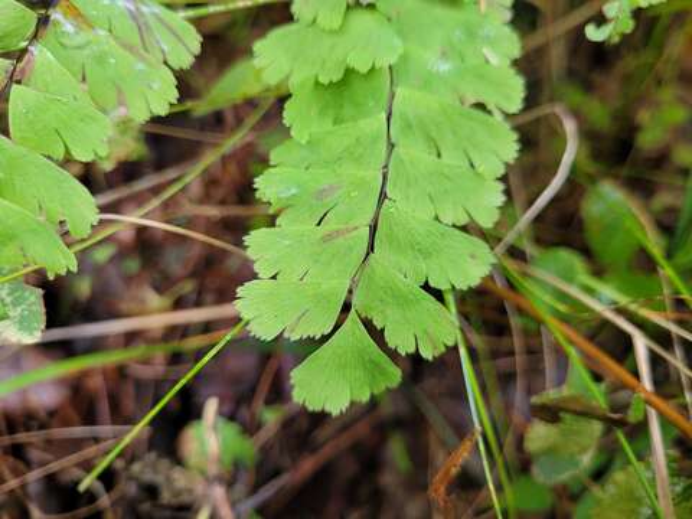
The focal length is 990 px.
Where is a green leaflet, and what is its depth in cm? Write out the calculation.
Pixel: (327, 49)
Edge pixels: (255, 62), (398, 38)
Span in pixels = √((398 − 255)² + (62 − 38)²) = 145 px
Real span ≈ 1.8 cm
Depth = focal length × real span ÷ span in pixels = 990 × 1.8 ÷ 145 = 12.3 cm
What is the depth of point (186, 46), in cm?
12.2
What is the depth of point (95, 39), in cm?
11.8
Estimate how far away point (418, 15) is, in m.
0.127
